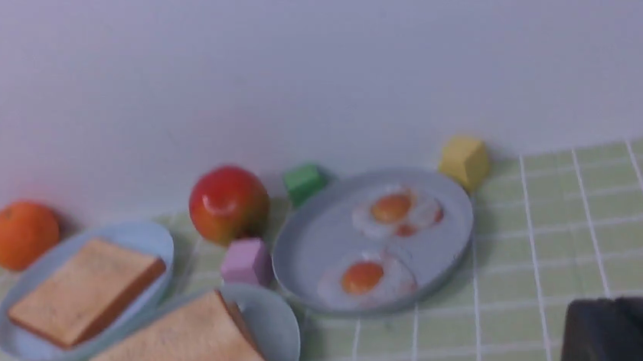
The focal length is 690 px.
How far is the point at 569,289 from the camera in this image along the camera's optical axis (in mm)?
524

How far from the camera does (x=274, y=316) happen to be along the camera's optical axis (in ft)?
1.922

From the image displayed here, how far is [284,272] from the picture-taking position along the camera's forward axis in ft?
2.051

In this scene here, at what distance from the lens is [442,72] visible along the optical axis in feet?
2.122

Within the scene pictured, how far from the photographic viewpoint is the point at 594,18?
59.4cm

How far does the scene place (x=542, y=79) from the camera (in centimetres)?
63.4

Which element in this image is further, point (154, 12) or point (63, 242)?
point (63, 242)

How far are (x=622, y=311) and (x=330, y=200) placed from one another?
1.960ft

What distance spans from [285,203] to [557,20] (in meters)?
0.328

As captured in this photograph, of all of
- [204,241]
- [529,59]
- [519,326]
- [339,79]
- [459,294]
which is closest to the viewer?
[519,326]

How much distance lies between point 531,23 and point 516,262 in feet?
0.691

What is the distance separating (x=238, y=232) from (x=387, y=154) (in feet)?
0.560

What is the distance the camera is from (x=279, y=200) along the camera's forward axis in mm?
755

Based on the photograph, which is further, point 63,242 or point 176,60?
point 63,242

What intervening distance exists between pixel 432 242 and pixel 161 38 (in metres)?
0.326

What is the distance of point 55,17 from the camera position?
27.09 inches

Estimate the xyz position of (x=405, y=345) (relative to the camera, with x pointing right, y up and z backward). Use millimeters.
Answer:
(64, -126, -530)

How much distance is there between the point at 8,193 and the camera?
2.733ft

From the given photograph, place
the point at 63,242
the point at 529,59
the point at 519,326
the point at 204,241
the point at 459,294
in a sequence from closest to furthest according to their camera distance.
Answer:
1. the point at 519,326
2. the point at 459,294
3. the point at 529,59
4. the point at 204,241
5. the point at 63,242

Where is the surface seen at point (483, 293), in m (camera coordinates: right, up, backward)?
(0.128, -0.090, -0.548)

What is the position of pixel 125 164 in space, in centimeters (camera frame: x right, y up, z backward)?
(-21.8, 1.7, -77.9)

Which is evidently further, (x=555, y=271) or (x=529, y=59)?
(x=529, y=59)

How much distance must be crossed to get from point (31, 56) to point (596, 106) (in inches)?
21.98
